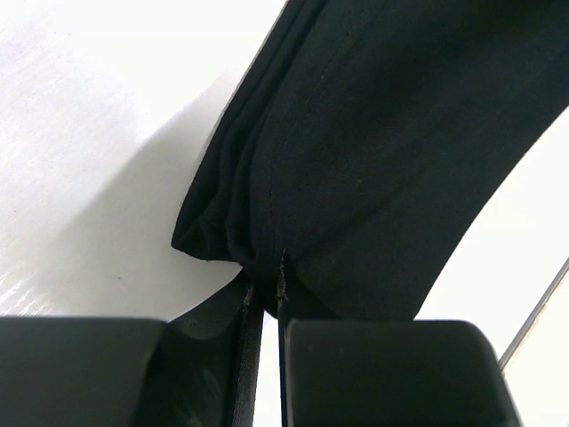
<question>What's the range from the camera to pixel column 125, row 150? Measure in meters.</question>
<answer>0.110 meters</answer>
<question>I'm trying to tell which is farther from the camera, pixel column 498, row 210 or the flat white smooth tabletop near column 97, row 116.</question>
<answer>pixel column 498, row 210</answer>
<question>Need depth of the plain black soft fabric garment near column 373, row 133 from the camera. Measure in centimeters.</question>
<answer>15.6 centimeters</answer>
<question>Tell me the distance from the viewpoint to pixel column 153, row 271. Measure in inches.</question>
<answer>5.0 inches</answer>
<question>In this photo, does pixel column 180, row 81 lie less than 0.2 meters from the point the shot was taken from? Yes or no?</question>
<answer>yes</answer>
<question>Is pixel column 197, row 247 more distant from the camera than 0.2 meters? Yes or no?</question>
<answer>no</answer>
